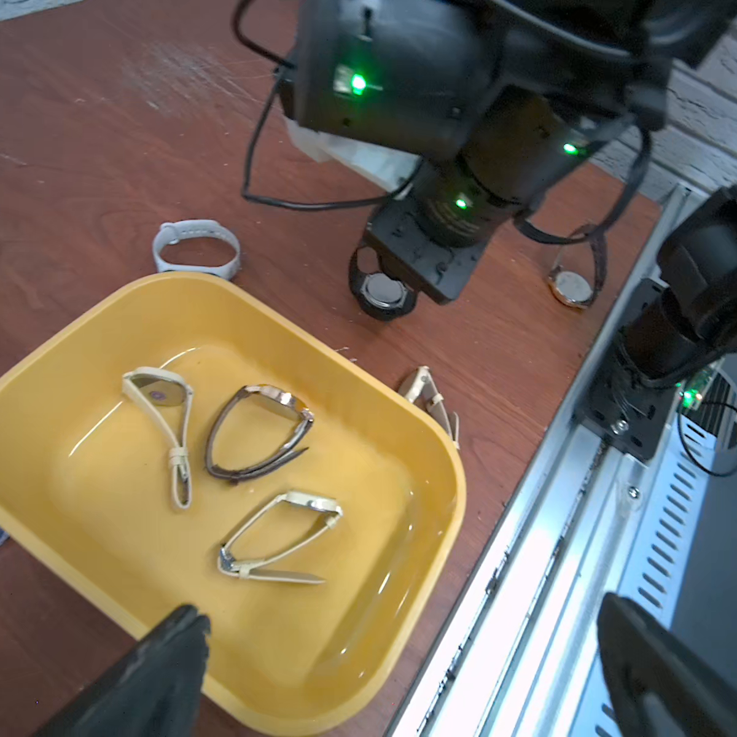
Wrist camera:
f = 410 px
- Distance-wise, which is closer to the fingertips: the cream-strapped watch at column 312, row 503 or the storage box at column 17, row 414?
- The cream-strapped watch.
- How far into the scene is the grey-strapped watch at column 274, row 396, counting from the camera? A rough figure will do. Say it as you would aloud.
- Eleven inches.
- how far r the fingers from the brown-strapped watch at column 571, row 287
A rough figure will do. Say it as you would aloud.
- Fifteen inches.
- Give the depth of the beige-strapped watch at column 156, row 389 relative to the camera. A rough figure will do. Say it as you would aloud.
- Eleven inches.
- Sideways move to line up with the grey-strapped watch at column 274, row 396, please. A rough figure will do. Say it as you would aloud.
- Four inches to the left.
